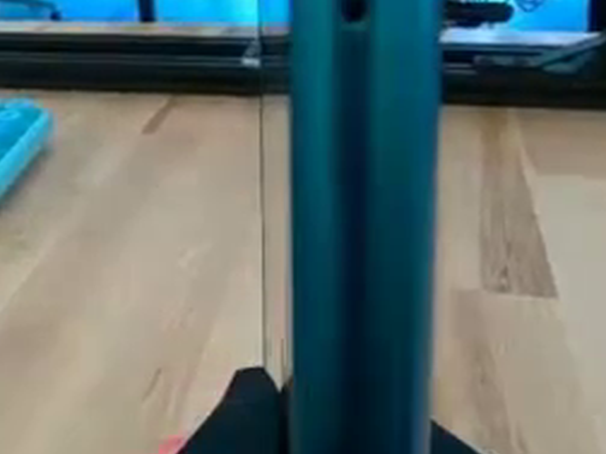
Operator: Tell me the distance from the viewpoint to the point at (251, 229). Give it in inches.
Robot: 14.8 in.
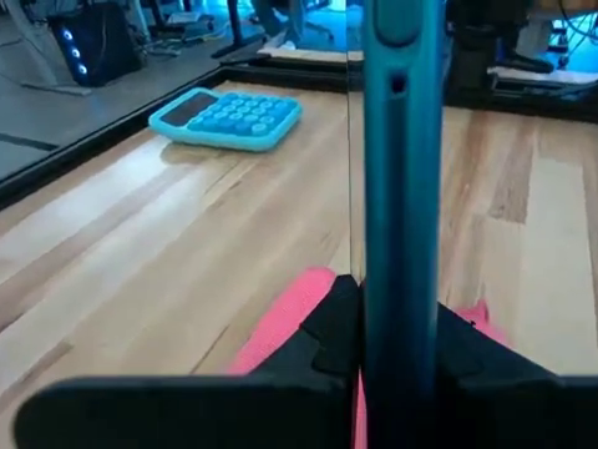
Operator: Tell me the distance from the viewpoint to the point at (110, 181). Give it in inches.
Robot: 17.3 in.
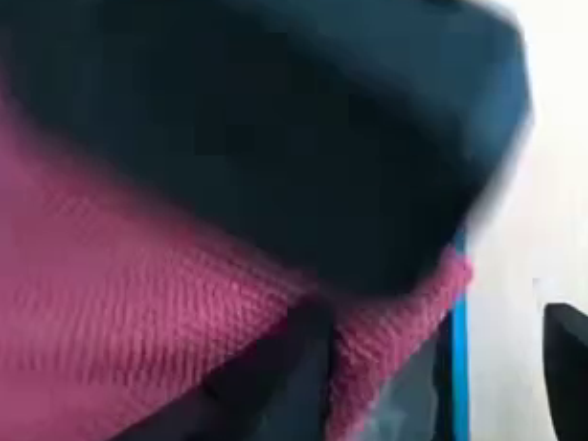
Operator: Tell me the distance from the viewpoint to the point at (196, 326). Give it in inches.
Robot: 4.3 in.
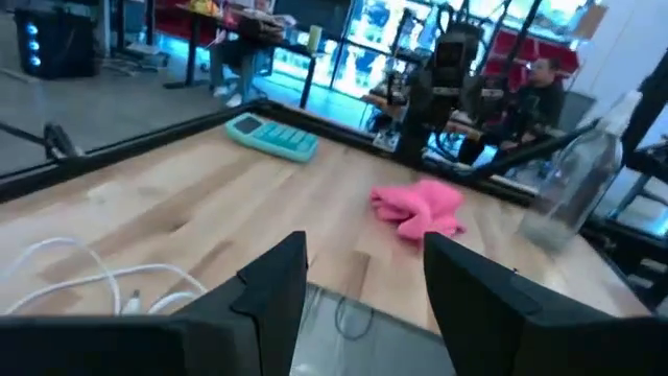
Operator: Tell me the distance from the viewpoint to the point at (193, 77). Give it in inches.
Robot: 156.2 in.
